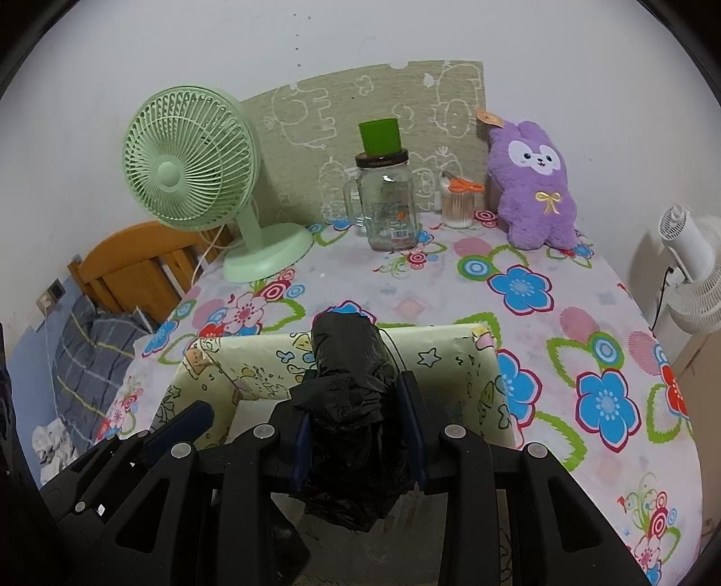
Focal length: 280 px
### how far is pixel [252, 105] from pixel [514, 517] in real life
Options: 975 millimetres | 2609 millimetres | 1595 millimetres | 596 millimetres
596 millimetres

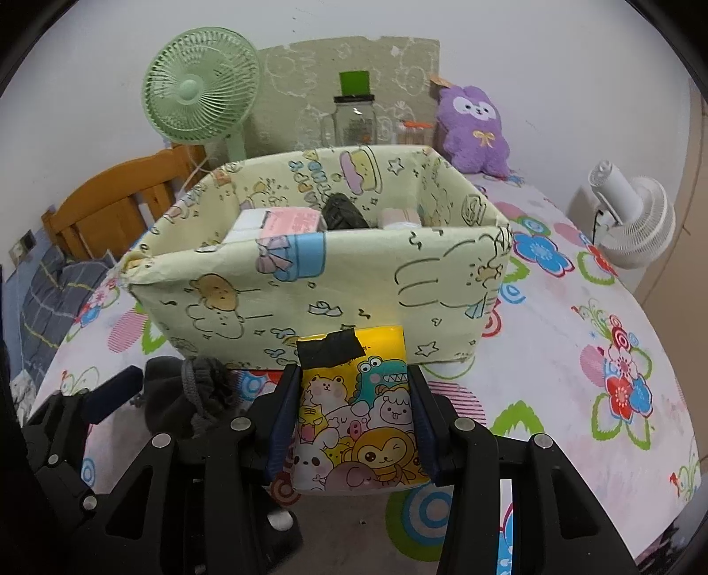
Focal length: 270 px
### how far is pixel [171, 292] from pixel [311, 155] in real life
Options: 54 millimetres | 31 millimetres | 94 millimetres | 164 millimetres
164 millimetres

